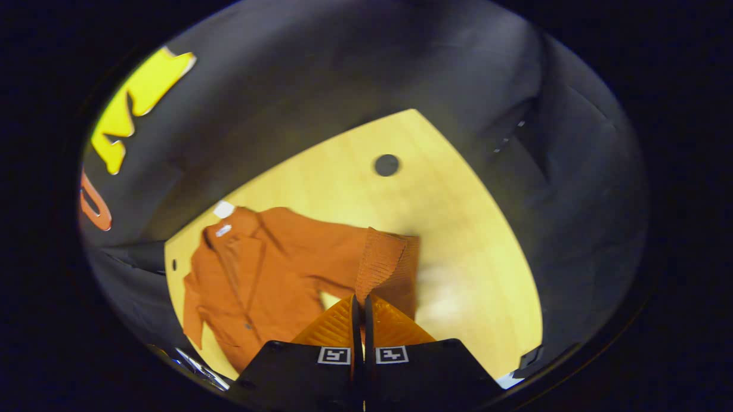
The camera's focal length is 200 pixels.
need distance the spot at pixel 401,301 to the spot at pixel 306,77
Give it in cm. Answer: About 37.2 centimetres.
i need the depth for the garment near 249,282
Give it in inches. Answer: About 12.2 inches from the camera.
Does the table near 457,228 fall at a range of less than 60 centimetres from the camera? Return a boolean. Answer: True
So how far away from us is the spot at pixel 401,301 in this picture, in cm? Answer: Depth: 16.6 centimetres.
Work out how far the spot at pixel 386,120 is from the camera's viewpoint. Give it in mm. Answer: Maybe 422 millimetres.
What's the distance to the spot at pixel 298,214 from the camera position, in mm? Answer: The spot at pixel 298,214 sits about 362 millimetres away.
